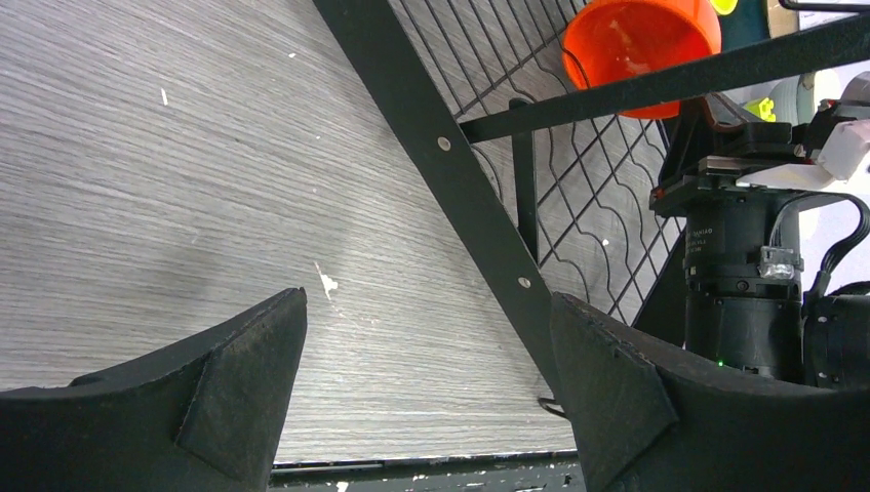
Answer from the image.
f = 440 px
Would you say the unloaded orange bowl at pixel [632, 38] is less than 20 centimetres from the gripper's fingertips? no
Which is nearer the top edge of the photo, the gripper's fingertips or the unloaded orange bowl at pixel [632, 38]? the unloaded orange bowl at pixel [632, 38]
